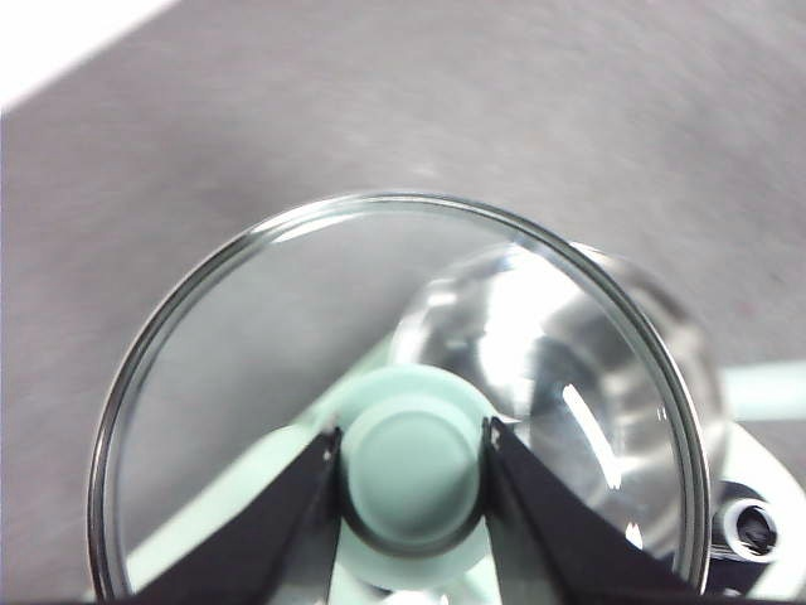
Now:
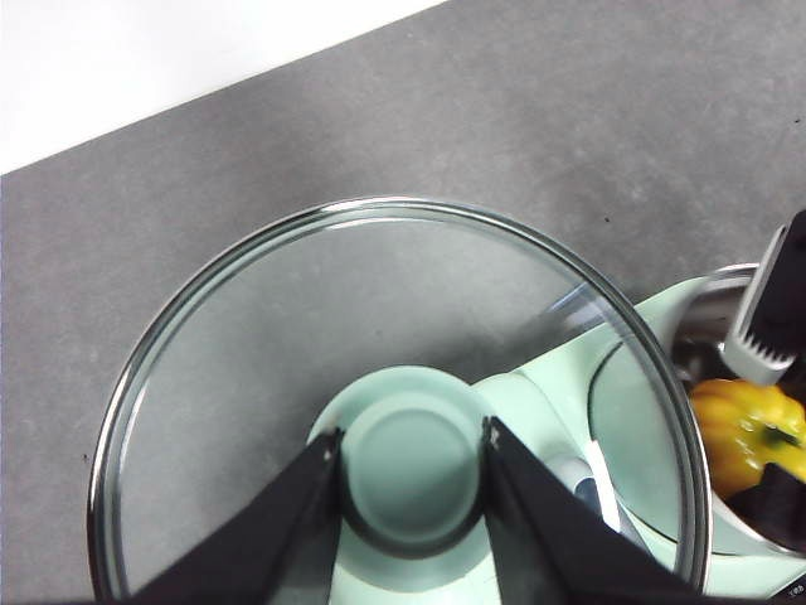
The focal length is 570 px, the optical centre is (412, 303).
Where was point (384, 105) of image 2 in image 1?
[134, 130]
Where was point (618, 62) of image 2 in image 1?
[388, 27]
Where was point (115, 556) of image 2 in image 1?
moved
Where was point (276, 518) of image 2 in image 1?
on the gripper
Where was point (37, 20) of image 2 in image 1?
out of view
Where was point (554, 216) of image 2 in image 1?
hidden
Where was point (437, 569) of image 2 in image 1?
moved
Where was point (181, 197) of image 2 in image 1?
out of view
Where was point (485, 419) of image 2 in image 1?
on the gripper
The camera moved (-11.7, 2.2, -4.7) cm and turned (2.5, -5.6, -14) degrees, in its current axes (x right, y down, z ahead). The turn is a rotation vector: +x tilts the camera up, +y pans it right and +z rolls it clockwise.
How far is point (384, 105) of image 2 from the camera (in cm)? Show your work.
Match in image 1: (134, 130)
Lens distortion: small
With the camera's turn undone = (134, 130) rotated by (-2.5, 5.6, 14) degrees = (247, 110)
Disparity in x = 247 - 384 = -137 px
Pixels from centre = 247 - 412 = -165 px
Depth = (focal length * move right - pixels from centre * move ahead) / disparity = (570 * (-11.7) - (-165) * (-4.7)) / (-137) = (-6669 - 775.5) / (-137) = -7444.5 / (-137) = 54.3 cm
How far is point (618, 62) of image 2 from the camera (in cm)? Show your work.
Match in image 1: (388, 27)
Lens distortion: small
With the camera's turn undone = (388, 27) rotated by (-2.5, 5.6, 14) degrees = (507, 64)
Disparity in x = 507 - 618 = -111 px
Pixels from centre = 507 - 412 = 95 px
Depth = (focal length * move right - pixels from centre * move ahead) / disparity = (570 * (-11.7) - 95 * (-4.7)) / (-111) = (-6669 - (-446.5)) / (-111) = -6222.5 / (-111) = 56.1 cm
